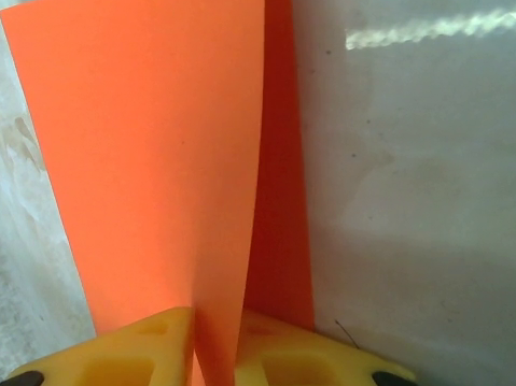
(1) How big a vertical shift, in the gripper frame, aims the gripper at the orange sheet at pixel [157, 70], in mm? Format: JSON Count up as positive.
Solution: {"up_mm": 53}
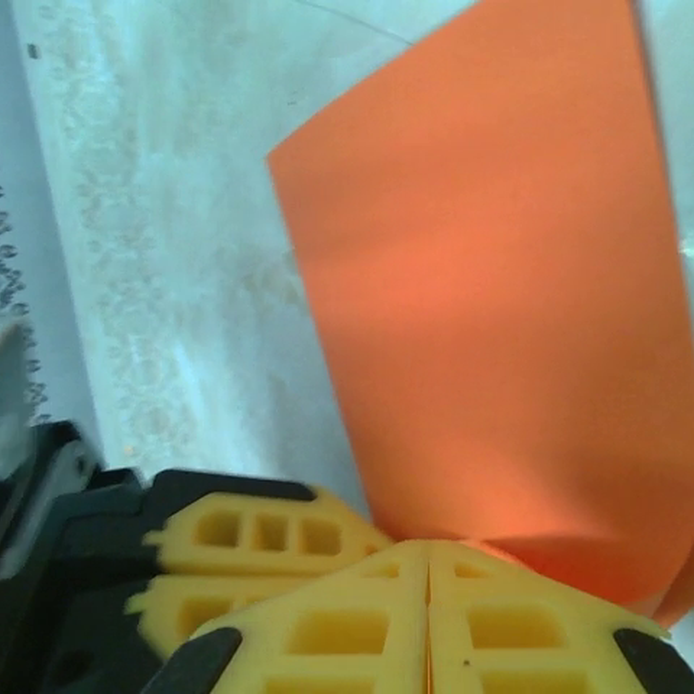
(2) How big a vertical shift, in the gripper frame, aims the gripper at the orange sheet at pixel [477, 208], in mm? Format: JSON Positive means up.
Solution: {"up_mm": 50}
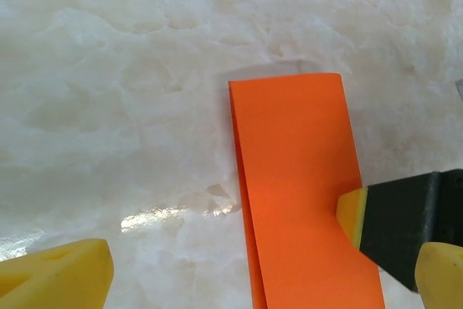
(3) How big a vertical shift, in the gripper frame, aims the gripper at the orange sheet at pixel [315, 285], in mm? Format: JSON Count up as positive.
Solution: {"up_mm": -110}
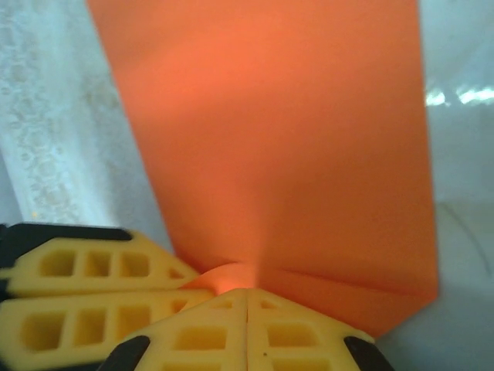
(4) How big a vertical shift, in the gripper frame, aims the gripper at the orange sheet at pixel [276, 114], in mm? Format: JSON Positive means up.
Solution: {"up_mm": 57}
